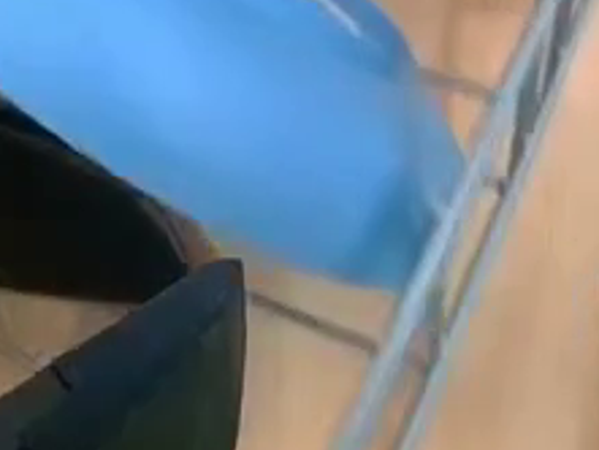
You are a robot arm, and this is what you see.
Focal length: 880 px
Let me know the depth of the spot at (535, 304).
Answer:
About 0.295 m.
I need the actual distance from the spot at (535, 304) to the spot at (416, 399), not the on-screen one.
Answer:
About 0.052 m.
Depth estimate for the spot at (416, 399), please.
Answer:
About 0.283 m.
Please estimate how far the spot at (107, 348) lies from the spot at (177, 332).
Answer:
About 0.007 m.
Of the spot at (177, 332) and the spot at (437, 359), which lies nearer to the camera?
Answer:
The spot at (177, 332).
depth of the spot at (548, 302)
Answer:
About 0.295 m.
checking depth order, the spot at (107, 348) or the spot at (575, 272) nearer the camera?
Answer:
The spot at (107, 348).
